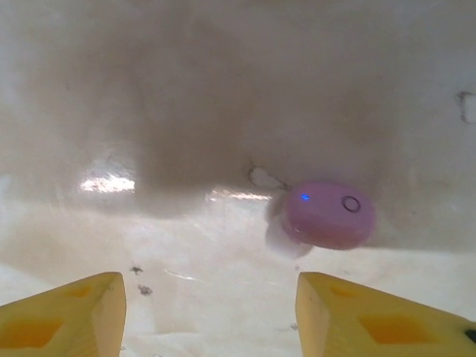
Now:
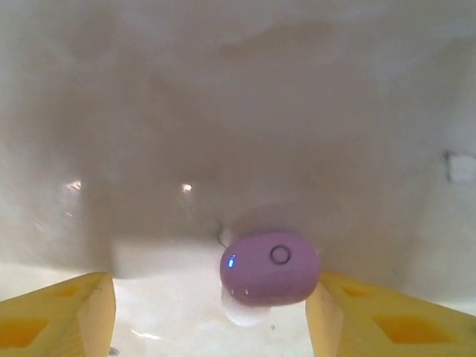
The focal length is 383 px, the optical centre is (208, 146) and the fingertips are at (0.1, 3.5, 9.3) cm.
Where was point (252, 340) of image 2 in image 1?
[277, 281]
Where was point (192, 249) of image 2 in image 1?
[227, 188]
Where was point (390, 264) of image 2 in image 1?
[409, 205]
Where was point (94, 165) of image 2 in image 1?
[141, 105]
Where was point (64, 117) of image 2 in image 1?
[118, 60]
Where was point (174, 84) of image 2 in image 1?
[217, 29]
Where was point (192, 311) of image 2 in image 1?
[223, 251]
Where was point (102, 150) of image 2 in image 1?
[150, 91]
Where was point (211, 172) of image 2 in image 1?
[247, 112]
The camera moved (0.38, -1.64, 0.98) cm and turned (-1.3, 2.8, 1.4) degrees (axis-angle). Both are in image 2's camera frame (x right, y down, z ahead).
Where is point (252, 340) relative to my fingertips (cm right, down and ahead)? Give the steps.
In image 1: (277, 281)
Lens distortion: small
Corrected for the turn = (277, 281) rotated by (1.3, -2.8, -1.4) degrees = (260, 269)
Disparity in y = 269 - 340 = -71 px
Pixels from centre = 269 - 146 = 123 px
Depth = (focal length * move down - pixels from centre * move ahead) / disparity = (383 * (-1.64) - 123 * 0.98) / (-71) = (-628.12 - 120.54) / (-71) = -748.66 / (-71) = 10.5 cm
Right of the camera = (x - centre x) * depth / focal length = (252 - 208) * 10.5 / 383 = 1.2 cm
Down from the camera = (y - centre y) * depth / focal length = (340 - 146) * 10.5 / 383 = 5.3 cm
From the fingertips = (right, down, depth) - fingertips = (1.2, 5.3, 10.5) - (0.1, 3.5, 9.3) = (1.1, 1.8, 1.2) cm
Would the fingertips close on that exact spot? no
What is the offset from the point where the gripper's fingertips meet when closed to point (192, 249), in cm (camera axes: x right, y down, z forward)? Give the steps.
In image 1: (227, 188)
Lens distortion: small
Corrected for the turn = (227, 188) rotated by (1.3, -2.8, -1.4) degrees = (209, 179)
Disparity in y = 179 - 249 = -70 px
Pixels from centre = 179 - 146 = 33 px
Depth = (focal length * move down - pixels from centre * move ahead) / disparity = (383 * (-1.64) - 33 * 0.98) / (-70) = (-628.12 - 32.34) / (-70) = -660.46 / (-70) = 9.4 cm
Right of the camera = (x - centre x) * depth / focal length = (192 - 208) * 9.4 / 383 = -0.4 cm
Down from the camera = (y - centre y) * depth / focal length = (249 - 146) * 9.4 / 383 = 2.5 cm
From the fingertips = (right, down, depth) - fingertips = (-0.4, 2.5, 9.4) - (0.1, 3.5, 9.3) = (-0.5, -1.0, 0.1) cm
Would the fingertips close on that exact spot? maybe
